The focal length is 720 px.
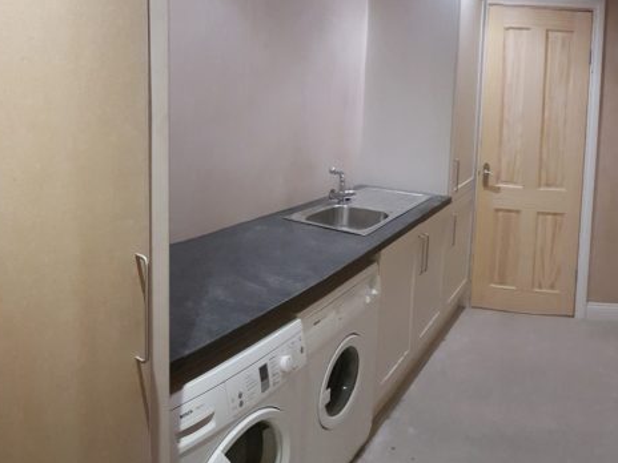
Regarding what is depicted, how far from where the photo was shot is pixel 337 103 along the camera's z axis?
3.81 meters

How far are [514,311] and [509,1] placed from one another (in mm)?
2058

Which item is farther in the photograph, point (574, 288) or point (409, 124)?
point (574, 288)

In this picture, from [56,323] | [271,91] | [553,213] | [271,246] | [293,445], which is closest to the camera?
[56,323]

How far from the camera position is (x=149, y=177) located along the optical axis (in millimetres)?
1365

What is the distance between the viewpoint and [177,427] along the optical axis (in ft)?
5.19

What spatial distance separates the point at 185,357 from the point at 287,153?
1.85 meters

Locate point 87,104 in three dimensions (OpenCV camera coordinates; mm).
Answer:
(-354, -204, 1172)

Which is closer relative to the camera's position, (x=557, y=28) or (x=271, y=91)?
(x=271, y=91)

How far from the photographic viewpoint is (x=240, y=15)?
9.28 feet

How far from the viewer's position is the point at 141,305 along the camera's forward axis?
4.54 ft

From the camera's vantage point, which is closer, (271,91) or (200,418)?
(200,418)

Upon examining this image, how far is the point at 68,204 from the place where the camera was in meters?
1.16

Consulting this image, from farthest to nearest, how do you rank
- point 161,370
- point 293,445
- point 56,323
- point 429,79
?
point 429,79 > point 293,445 > point 161,370 > point 56,323

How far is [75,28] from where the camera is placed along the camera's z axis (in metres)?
1.13

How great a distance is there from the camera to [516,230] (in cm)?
483

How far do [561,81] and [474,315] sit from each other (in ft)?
5.38

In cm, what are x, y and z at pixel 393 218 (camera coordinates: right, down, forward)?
(38, -6, 326)

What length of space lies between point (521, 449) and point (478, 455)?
0.20 meters

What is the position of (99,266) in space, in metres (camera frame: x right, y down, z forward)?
(-0.36, 0.06, 1.25)

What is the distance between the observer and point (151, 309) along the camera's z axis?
55.2 inches

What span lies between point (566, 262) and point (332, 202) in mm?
2072

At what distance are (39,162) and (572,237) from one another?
427 centimetres
